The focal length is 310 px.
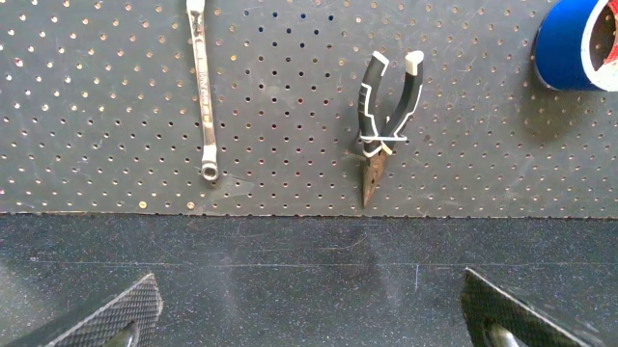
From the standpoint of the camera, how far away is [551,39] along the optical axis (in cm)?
29.5

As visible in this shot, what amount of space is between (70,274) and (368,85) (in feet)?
1.012

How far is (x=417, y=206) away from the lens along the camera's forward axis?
0.366m

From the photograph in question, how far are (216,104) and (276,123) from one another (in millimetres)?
62

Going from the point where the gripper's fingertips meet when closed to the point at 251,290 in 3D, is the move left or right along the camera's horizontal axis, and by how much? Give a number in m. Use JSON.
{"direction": "left", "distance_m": 0.045}

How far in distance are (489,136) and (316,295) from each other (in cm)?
25.0

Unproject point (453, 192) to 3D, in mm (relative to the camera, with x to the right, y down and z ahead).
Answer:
(174, 21, 361)

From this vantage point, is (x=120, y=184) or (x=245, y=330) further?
(x=120, y=184)

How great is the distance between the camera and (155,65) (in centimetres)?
29.3

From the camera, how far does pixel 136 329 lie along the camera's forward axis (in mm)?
89

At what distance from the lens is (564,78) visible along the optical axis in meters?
0.298

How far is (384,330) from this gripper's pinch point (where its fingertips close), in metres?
0.184

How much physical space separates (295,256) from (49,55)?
29.6 cm

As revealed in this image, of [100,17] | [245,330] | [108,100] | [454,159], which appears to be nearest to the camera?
[245,330]

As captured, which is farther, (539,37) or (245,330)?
(539,37)

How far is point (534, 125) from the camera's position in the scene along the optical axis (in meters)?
0.336

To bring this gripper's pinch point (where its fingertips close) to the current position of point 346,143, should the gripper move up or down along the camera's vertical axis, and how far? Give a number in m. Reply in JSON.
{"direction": "up", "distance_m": 0.069}

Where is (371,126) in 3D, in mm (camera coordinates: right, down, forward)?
(63, -44, 286)

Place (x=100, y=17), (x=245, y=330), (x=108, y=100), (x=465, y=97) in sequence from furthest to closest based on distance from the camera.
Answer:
(x=465, y=97), (x=108, y=100), (x=100, y=17), (x=245, y=330)

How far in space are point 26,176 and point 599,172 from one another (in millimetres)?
632

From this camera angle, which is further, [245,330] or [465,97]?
[465,97]

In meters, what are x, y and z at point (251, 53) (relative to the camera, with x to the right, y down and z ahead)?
(-0.048, -0.114, 0.295)

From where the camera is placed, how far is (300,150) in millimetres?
332

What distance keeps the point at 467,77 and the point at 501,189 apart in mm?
141

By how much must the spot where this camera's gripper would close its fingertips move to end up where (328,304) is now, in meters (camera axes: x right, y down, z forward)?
(0.022, 0.074, 0.167)

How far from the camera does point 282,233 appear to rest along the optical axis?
0.335 metres

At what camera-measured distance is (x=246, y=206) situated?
0.352 metres
